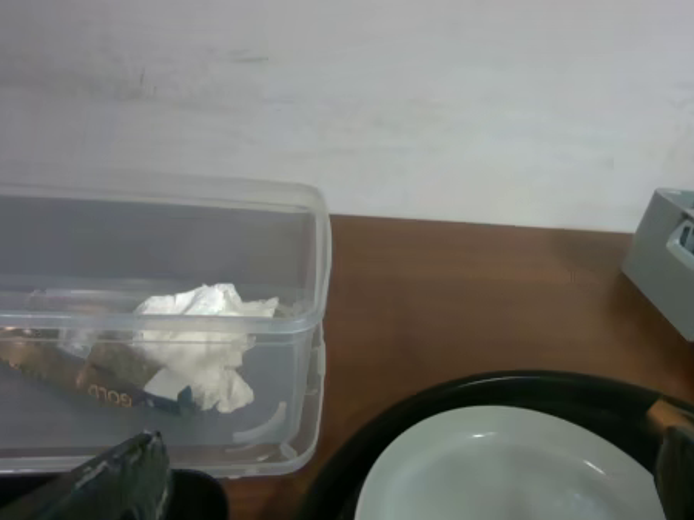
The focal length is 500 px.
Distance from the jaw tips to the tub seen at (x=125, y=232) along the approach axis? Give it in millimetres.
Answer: 296 mm
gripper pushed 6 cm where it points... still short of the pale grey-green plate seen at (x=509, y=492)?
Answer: yes
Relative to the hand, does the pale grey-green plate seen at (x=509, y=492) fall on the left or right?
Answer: right
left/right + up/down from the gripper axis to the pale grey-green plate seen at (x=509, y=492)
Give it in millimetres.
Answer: 55 mm to the right; 173 mm down
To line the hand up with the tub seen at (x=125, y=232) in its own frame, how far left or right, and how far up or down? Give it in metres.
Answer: 0.229 m to the left; 0.067 m down
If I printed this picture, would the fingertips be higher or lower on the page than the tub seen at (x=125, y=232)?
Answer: lower
